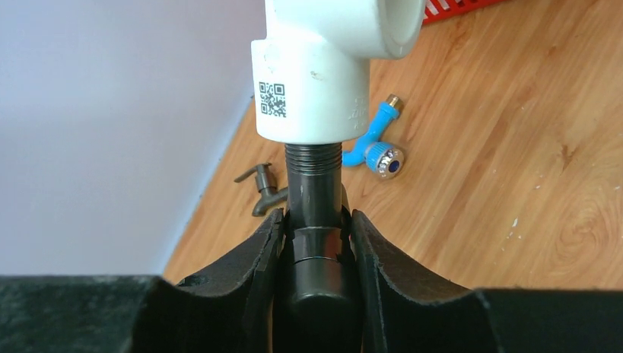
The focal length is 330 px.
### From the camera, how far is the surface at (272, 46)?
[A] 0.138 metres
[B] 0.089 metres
[B] 0.089 metres

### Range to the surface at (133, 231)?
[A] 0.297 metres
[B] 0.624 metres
[B] 0.624 metres

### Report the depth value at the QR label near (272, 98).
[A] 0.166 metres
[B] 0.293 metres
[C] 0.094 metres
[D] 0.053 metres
[C] 0.094 metres

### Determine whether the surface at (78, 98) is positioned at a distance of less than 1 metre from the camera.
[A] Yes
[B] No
[A] Yes

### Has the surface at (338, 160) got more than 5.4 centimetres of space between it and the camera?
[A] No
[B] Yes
[B] Yes

